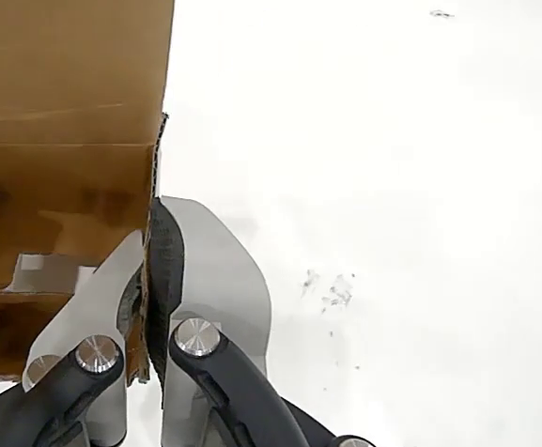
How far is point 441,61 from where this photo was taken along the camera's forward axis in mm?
270

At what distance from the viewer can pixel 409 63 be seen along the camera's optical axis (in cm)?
26.7

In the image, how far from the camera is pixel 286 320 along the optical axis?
22.8 centimetres

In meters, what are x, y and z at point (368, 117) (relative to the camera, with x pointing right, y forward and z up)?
(0.047, 0.257, 0.055)

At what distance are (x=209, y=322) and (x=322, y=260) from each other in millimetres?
154

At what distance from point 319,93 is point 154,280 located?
0.181 m

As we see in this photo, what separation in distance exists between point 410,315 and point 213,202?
4.41 inches

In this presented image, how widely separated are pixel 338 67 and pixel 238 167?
8.1 cm

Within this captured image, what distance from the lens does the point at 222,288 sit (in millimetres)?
95

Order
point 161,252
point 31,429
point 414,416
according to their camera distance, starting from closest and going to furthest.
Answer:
point 31,429, point 161,252, point 414,416

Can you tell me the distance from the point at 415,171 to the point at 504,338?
0.091 metres

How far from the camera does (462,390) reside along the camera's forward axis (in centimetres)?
23.3

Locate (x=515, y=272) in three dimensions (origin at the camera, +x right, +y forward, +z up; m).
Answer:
(0.115, 0.249, -0.025)

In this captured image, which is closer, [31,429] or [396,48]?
[31,429]

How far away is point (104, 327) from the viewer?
89 millimetres

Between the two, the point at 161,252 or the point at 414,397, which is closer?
the point at 161,252

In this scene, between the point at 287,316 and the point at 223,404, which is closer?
the point at 223,404

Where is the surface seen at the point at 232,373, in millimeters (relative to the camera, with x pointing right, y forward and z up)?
(-8, 80, -27)

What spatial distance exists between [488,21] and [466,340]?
0.578 ft

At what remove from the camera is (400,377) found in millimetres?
229

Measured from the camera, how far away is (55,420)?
0.067 m

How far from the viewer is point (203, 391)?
78 mm

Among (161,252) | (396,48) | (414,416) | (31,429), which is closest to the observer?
(31,429)
